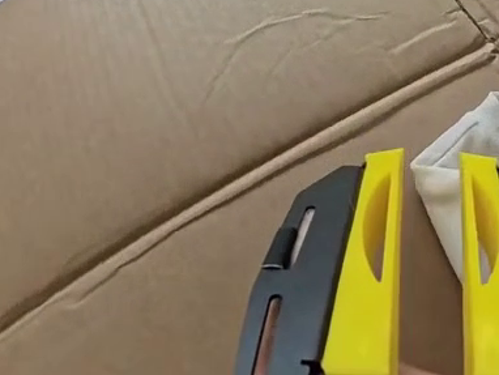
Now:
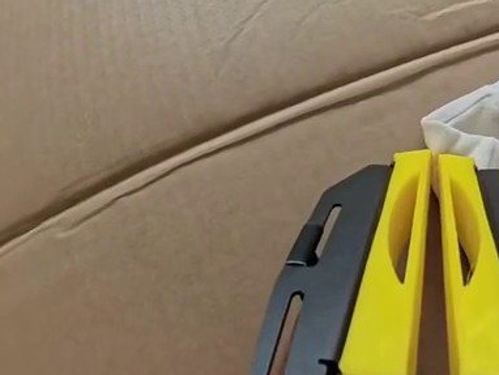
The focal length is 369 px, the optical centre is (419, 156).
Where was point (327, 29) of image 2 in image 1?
[297, 77]
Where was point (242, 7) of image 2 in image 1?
[211, 62]
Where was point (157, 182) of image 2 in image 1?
[154, 248]
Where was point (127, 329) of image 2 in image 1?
out of view
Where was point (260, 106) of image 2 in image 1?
[241, 164]
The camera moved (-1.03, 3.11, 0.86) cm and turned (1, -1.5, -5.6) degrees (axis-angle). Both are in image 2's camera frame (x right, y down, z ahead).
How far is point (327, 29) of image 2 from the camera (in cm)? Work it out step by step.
Match in image 1: (297, 77)
Lens distortion: too large to triangulate
Estimated depth: about 26.1 cm
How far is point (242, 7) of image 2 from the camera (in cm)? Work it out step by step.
Match in image 1: (211, 62)
Lens distortion: too large to triangulate
Estimated depth: about 24.6 cm
